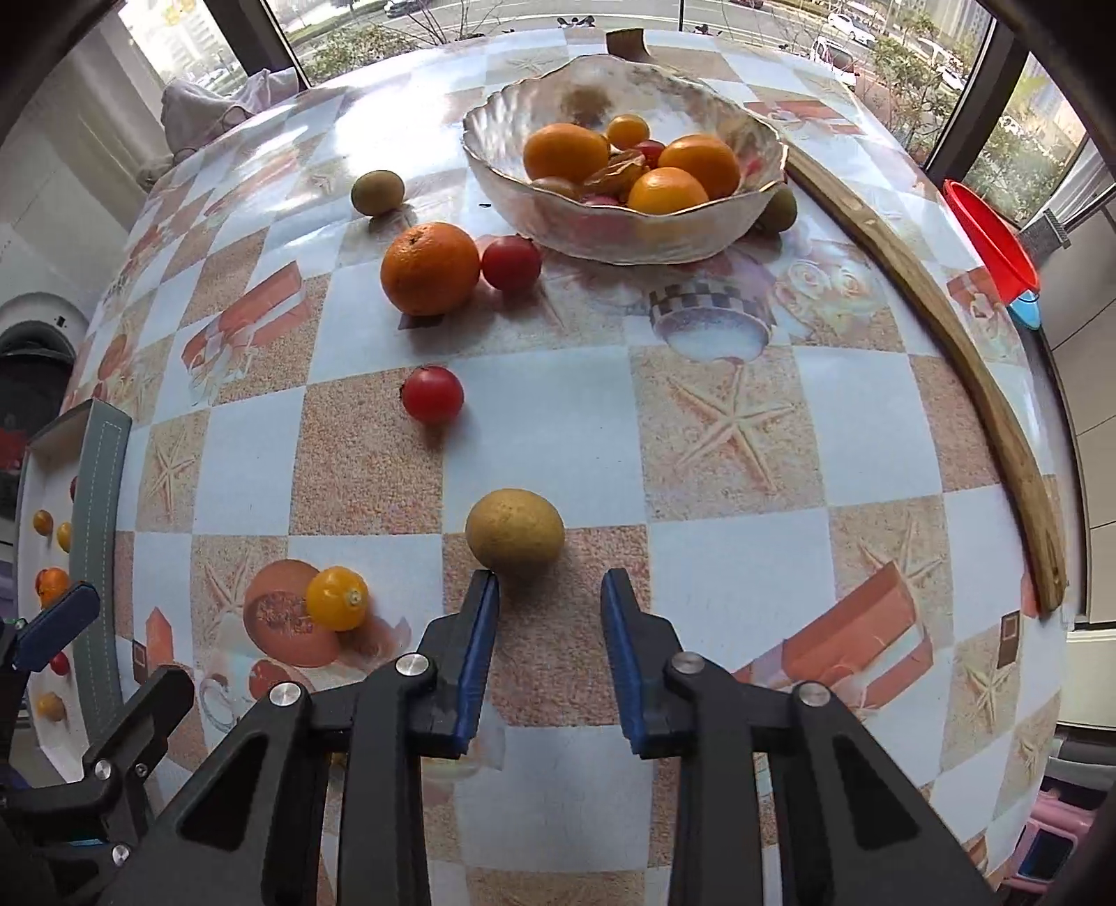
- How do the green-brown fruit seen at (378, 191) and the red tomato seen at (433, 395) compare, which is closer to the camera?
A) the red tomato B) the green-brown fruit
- A
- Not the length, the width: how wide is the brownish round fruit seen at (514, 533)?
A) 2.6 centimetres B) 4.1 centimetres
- A
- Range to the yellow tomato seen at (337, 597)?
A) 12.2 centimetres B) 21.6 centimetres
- A
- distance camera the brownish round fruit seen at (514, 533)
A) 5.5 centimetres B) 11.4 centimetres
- B
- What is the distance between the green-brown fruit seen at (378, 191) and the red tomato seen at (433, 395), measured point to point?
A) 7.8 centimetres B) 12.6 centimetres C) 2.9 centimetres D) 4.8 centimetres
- B
